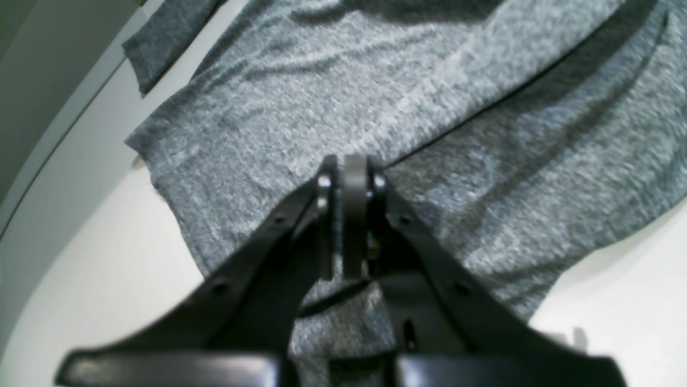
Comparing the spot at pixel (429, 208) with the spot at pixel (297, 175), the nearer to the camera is the spot at pixel (429, 208).
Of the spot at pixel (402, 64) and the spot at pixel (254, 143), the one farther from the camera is the spot at pixel (254, 143).
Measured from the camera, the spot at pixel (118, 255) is 27.8cm away.
